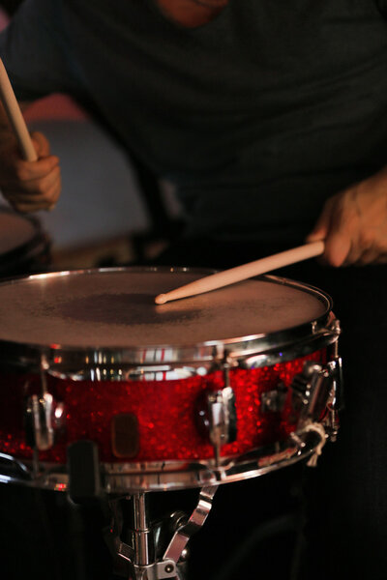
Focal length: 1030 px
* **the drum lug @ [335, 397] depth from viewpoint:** 0.97 m
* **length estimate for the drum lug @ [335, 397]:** 0.08 m
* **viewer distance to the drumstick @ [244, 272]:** 1.03 m
